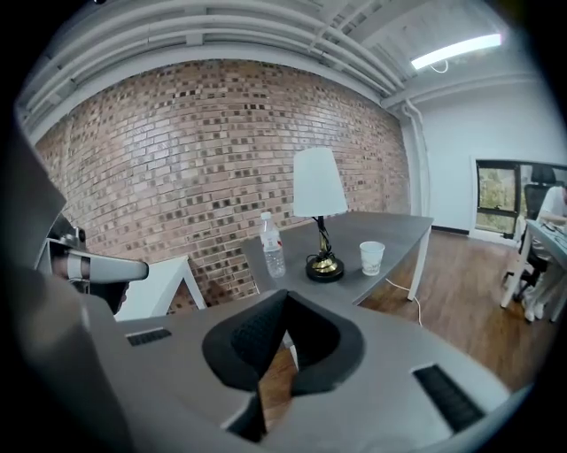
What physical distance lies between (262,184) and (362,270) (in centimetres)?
83.4

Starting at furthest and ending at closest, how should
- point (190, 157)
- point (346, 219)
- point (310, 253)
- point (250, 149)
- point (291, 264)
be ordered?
1. point (346, 219)
2. point (250, 149)
3. point (190, 157)
4. point (310, 253)
5. point (291, 264)

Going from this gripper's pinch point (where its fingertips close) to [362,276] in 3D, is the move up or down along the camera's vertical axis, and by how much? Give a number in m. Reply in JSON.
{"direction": "down", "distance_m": 0.109}

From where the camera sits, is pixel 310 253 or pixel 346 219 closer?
pixel 310 253

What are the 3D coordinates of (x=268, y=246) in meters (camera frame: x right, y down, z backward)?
(-0.054, 0.070, -0.418)

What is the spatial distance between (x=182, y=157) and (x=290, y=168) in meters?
0.792

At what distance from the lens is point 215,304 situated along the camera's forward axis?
90.4 centimetres

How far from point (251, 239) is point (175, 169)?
0.716 m

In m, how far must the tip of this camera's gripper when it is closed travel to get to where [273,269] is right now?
0.355

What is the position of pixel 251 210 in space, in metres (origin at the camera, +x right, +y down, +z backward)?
(-0.251, -0.104, -0.943)

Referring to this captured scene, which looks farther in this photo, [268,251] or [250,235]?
[250,235]

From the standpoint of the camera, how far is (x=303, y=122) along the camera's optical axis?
1.009 m

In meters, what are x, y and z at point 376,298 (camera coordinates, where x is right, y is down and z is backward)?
(0.858, 0.700, -1.014)

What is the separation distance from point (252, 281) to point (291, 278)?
70.5 cm

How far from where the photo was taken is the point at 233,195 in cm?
87.9

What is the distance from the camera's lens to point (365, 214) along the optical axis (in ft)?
3.658

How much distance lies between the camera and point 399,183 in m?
1.838

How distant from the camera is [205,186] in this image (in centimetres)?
79.4

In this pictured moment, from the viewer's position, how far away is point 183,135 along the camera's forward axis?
26.45 inches

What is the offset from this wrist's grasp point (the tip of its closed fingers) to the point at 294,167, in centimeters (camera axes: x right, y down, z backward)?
(3.1, -21.1, -24.6)

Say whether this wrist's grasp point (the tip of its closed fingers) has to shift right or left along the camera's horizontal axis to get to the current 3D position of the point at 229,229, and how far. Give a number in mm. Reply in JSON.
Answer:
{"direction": "left", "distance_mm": 394}

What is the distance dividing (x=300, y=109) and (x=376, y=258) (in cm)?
131.8

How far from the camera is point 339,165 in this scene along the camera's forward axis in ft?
4.027

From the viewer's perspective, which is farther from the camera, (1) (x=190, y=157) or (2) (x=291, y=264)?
(1) (x=190, y=157)

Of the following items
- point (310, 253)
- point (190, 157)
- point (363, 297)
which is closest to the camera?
point (363, 297)

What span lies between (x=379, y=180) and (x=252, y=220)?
5.685 feet

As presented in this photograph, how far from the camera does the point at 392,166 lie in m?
1.701
